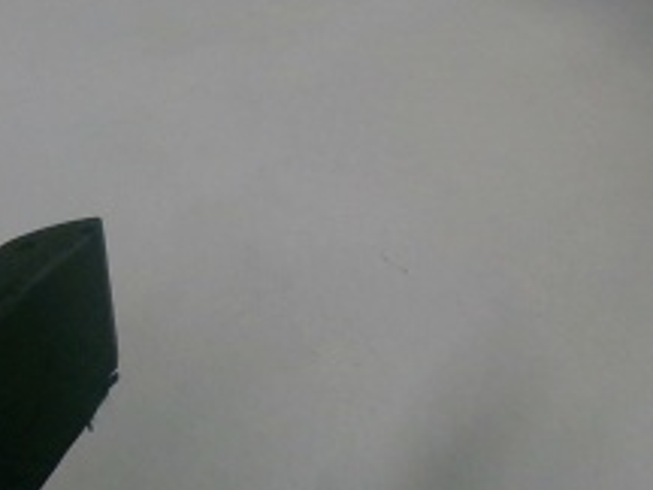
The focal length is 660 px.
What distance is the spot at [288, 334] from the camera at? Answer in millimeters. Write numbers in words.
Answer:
One hundred seventy-nine millimetres
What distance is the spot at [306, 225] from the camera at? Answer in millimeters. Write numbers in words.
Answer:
Two hundred seven millimetres
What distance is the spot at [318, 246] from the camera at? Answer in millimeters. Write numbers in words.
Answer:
Two hundred two millimetres
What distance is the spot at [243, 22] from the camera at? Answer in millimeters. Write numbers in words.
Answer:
Two hundred eighty millimetres
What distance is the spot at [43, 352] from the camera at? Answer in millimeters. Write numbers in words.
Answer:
Seventy-five millimetres
